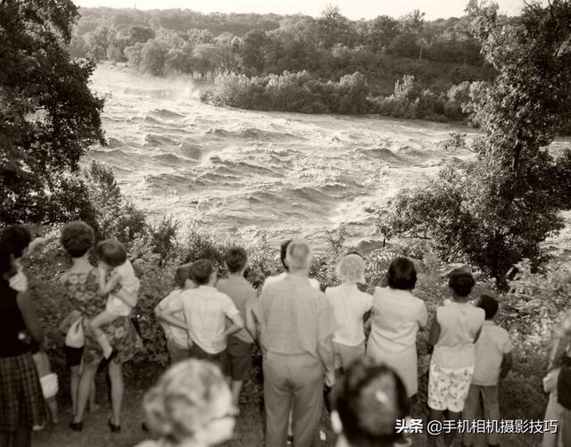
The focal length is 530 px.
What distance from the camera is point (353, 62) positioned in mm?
76812

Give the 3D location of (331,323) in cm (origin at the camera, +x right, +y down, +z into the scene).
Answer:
(35, 76, 405)

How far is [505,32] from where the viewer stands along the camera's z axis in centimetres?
1344

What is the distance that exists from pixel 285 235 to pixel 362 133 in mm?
23588

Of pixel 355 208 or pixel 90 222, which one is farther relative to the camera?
pixel 355 208

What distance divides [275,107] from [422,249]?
147 feet

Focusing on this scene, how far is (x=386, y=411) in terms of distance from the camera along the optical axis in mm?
2145

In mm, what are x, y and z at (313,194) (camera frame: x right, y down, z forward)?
(1721, -1748, 32562)

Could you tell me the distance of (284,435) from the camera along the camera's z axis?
165 inches

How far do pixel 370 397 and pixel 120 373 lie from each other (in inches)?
115

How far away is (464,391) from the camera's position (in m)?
4.55

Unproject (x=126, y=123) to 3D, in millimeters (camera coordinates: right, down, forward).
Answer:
(-12832, -8051, 42844)

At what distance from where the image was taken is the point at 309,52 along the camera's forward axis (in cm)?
7481

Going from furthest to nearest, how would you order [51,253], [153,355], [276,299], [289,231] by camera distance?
[289,231] → [51,253] → [153,355] → [276,299]

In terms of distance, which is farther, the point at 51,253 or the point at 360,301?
the point at 51,253

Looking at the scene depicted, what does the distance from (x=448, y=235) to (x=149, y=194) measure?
1953cm

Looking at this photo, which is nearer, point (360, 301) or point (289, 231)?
point (360, 301)

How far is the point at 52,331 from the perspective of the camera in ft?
15.5

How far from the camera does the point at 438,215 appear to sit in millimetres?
16047

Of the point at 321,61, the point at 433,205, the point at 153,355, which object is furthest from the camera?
the point at 321,61

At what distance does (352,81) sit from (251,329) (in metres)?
61.5

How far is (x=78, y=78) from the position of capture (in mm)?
15102

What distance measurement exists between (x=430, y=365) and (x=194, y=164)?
109 feet
